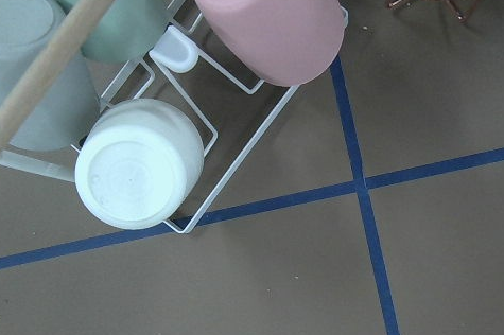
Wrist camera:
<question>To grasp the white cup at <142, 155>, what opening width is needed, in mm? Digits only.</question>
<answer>58</answer>
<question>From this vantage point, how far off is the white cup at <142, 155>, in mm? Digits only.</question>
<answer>257</answer>
